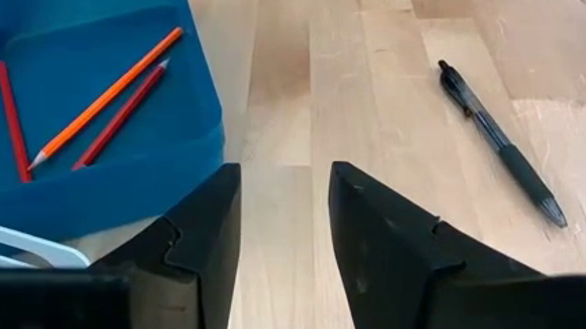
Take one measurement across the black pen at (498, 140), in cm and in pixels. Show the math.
True size ≈ 13.5 cm
Opposite edges: (439, 65), (565, 226)
Apparent size = sqrt((565 - 439)^2 + (226 - 65)^2) = 204 px
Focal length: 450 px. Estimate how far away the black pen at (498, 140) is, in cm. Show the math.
Depth = focal length * true size / apparent size = 450 * 13.5 / 204 = 29.8 cm
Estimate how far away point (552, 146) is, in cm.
28.3
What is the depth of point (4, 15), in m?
0.41
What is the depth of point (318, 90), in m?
0.34
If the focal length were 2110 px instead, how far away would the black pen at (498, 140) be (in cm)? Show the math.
Depth = focal length * true size / apparent size = 2110 * 13.5 / 204 = 139.6 cm
